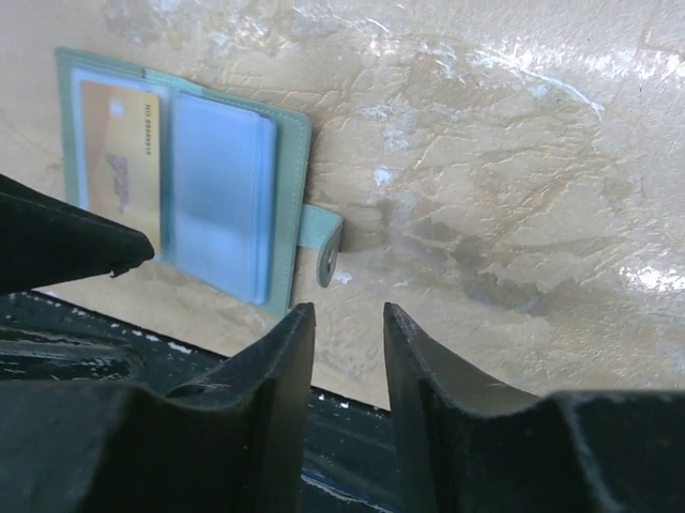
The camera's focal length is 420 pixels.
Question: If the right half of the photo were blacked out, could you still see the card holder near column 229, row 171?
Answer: yes

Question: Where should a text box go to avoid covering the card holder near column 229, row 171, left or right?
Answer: right

